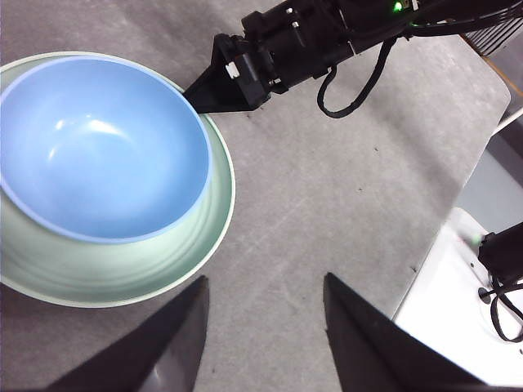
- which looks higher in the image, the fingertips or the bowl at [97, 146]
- The bowl at [97, 146]
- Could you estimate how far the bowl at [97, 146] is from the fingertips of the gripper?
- 22.0cm
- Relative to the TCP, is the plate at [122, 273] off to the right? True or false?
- False
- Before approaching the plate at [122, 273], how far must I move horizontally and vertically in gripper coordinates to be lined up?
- Left by 9.8cm, down by 6.6cm
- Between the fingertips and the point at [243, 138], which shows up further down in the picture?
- The fingertips
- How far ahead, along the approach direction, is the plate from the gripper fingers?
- 11.2cm
